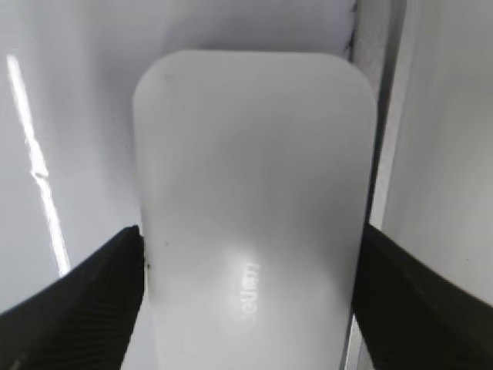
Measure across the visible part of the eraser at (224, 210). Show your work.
Physical span ≈ 6.2 cm
Edge pixels: (141, 210), (364, 210)
Apparent span = 364 - 141 = 223 px
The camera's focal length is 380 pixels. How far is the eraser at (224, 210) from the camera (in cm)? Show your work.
Distance from the camera = focal length * physical span / apparent span = 380 * 6.2 / 223 = 10.6 cm
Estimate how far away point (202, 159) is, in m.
0.10
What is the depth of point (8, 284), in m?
0.17
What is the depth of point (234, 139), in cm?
9.6
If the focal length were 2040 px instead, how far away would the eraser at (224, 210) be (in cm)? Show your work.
Distance from the camera = focal length * physical span / apparent span = 2040 * 6.2 / 223 = 56.7 cm
